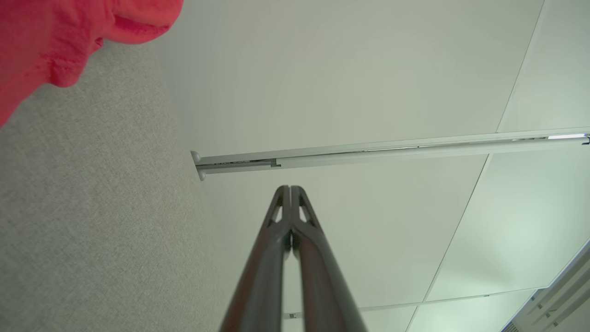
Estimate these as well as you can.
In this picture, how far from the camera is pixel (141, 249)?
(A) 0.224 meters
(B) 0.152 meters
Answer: A
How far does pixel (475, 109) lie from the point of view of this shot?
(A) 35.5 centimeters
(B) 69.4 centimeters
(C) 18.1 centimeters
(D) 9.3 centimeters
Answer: B
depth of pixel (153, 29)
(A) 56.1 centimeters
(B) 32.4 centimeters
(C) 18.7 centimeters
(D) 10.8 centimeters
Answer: C
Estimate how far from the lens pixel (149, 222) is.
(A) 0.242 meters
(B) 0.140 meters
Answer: A
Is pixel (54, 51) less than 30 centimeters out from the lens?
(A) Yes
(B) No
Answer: A
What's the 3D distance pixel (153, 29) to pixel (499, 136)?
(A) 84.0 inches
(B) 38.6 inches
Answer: B
